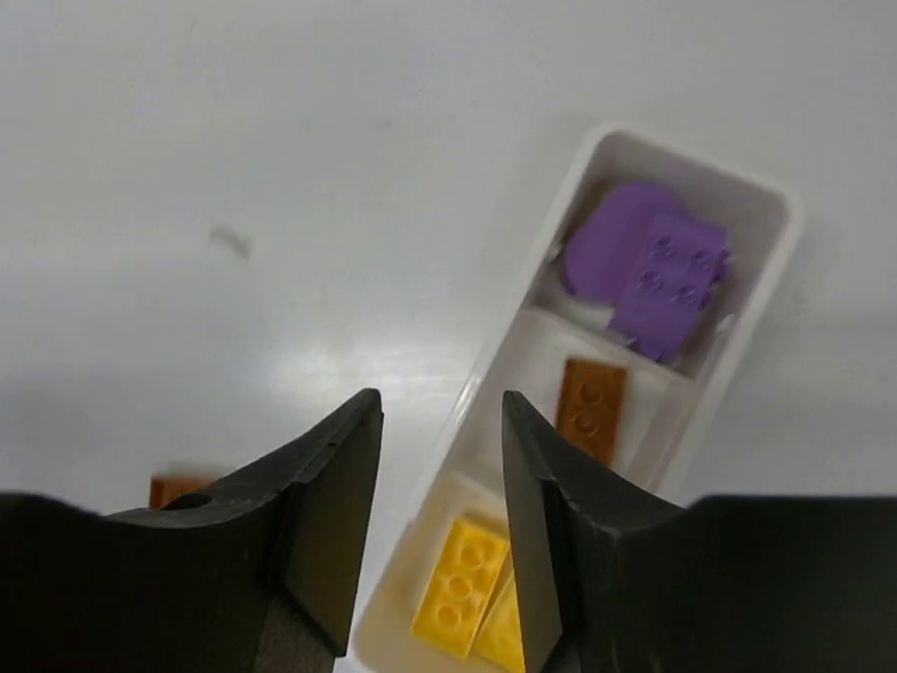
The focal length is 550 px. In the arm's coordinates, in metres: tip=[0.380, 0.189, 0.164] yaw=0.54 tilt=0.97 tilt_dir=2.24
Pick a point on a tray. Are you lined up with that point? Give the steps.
Tray: at (764, 204)
Spot straight below the gripper: (503, 392)
Gap right in the picture ≈ 0.120 m
Gap up in the picture ≈ 0.082 m
Picture right, in the arm's axes = (cos(yaw), sin(yaw)) = (cos(0.54), sin(0.54)) = (0.858, 0.514)
Picture up, in the arm's axes = (-sin(yaw), cos(yaw)) = (-0.514, 0.858)
Move = gap right × picture right + gap up × picture up = 0.120 × (0.858, 0.514) + 0.082 × (-0.514, 0.858) = (0.061, 0.132) m
Goal = tip + move = (0.380, 0.189) + (0.061, 0.132) = (0.441, 0.321) m
Distance to move = √(0.061² + 0.132²) = 0.145 m
Lined up (within 0.02 m)? 0.145 ≥ 0.02, so no
